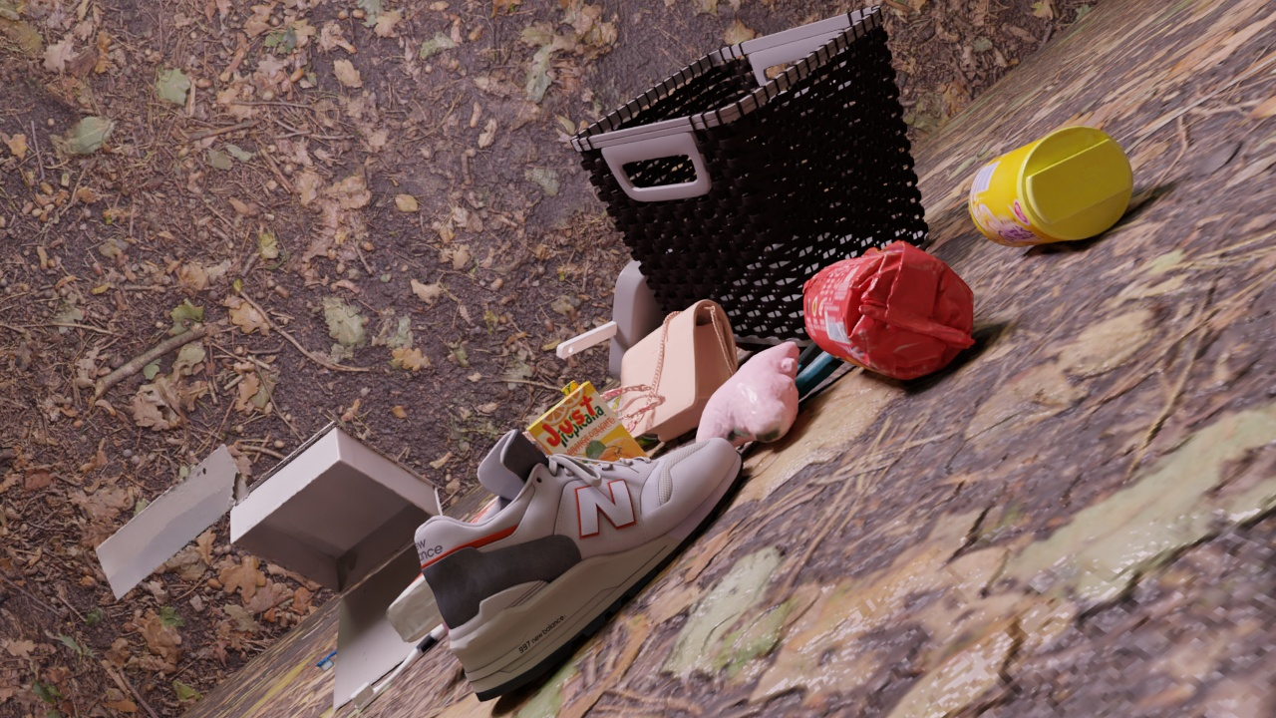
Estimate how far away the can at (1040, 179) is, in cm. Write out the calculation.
Edges: (970, 217), (1130, 164)
True size: about 10.9 cm
Apparent size = sqrt((1130 - 970)^2 + (217 - 164)^2) = 169 px
Focal length: about 910 px
Distance = focal length * true size / apparent size = 910 * 10.9 / 169 = 58.7 cm
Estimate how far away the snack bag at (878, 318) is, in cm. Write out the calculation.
Edges: (803, 309), (973, 309)
True size: about 11.0 cm
Apparent size = 973 - 803 = 170 px
Distance = focal length * true size / apparent size = 910 * 11.0 / 170 = 58.9 cm
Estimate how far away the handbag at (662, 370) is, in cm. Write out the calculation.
Edges: (619, 421), (731, 328)
True size: about 14.6 cm
Apparent size = sqrt((731 - 619)^2 + (421 - 328)^2) = 146 px
Distance = focal length * true size / apparent size = 910 * 14.6 / 146 = 91.0 cm
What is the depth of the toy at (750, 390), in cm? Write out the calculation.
Edges: (770, 347), (769, 442)
True size: about 7.0 cm
Apparent size = sqrt((770 - 769)^2 + (442 - 347)^2) = 95 px
Distance = focal length * true size / apparent size = 910 * 7.0 / 95 = 67.1 cm
